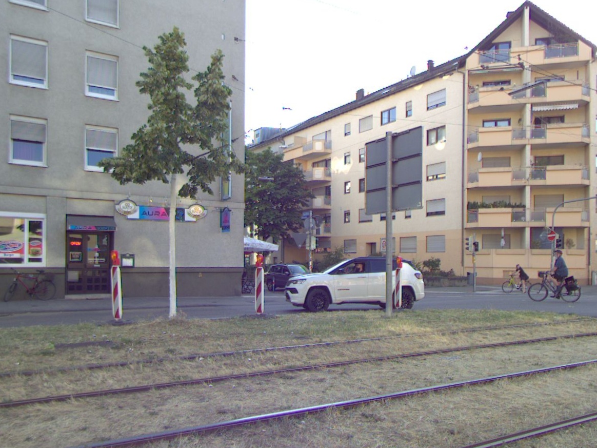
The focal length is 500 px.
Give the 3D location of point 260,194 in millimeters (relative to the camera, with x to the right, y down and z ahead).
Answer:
(-3573, -2591, 47100)

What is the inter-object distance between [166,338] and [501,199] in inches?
1276

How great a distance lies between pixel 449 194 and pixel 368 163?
27991 mm

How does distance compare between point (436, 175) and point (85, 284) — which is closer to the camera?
point (85, 284)

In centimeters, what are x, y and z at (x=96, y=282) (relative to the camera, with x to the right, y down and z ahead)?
(-780, 216, 1913)

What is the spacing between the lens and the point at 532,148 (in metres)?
37.8

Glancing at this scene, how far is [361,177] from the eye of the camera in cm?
1324

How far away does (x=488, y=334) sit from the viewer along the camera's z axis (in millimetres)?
9436

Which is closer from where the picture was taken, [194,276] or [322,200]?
[194,276]

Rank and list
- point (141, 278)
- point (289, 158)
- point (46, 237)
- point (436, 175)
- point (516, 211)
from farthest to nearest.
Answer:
point (289, 158), point (436, 175), point (516, 211), point (141, 278), point (46, 237)

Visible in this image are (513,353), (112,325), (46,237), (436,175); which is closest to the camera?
(513,353)

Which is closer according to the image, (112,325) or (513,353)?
(513,353)

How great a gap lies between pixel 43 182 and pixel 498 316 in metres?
15.6

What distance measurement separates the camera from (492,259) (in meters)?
35.8

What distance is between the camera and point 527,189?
3773 cm

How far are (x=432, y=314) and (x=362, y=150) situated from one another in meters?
4.37

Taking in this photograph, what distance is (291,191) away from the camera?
4713 cm

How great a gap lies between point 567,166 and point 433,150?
383 inches

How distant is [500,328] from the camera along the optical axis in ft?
33.5

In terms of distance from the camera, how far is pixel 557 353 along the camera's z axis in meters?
7.66

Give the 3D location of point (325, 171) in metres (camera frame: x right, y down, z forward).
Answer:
(2.78, -5.14, 52.26)

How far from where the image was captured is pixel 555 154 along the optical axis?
41.0m

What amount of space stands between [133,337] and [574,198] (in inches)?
1443
